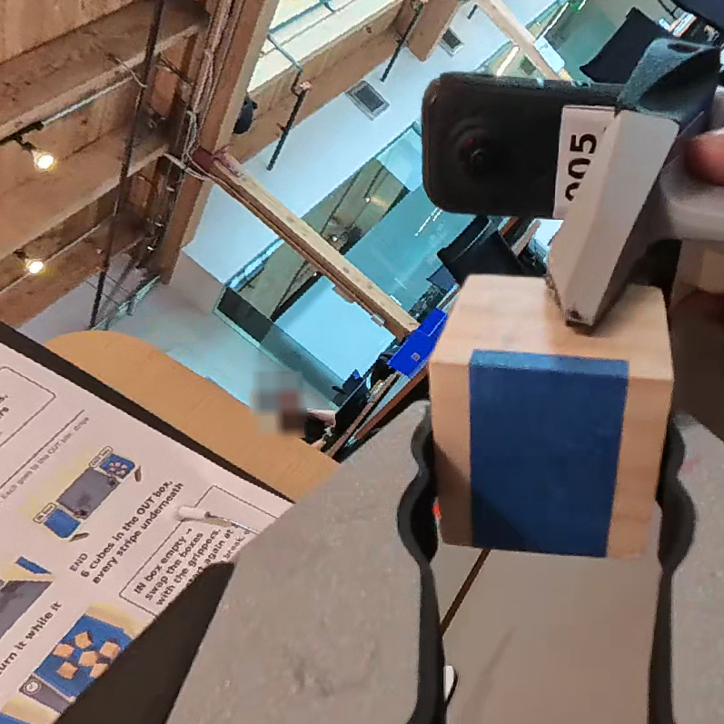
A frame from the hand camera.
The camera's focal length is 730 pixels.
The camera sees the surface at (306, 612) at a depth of 3.4 in.
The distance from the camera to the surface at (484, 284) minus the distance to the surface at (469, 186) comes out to -5.0 in.
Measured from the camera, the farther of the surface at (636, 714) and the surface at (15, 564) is the surface at (15, 564).
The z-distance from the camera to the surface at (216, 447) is 19.6 in.
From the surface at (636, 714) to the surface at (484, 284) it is 9.0 in.
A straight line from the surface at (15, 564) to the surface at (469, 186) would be 13.0 in long.
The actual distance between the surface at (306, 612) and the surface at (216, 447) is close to 16.5 in.
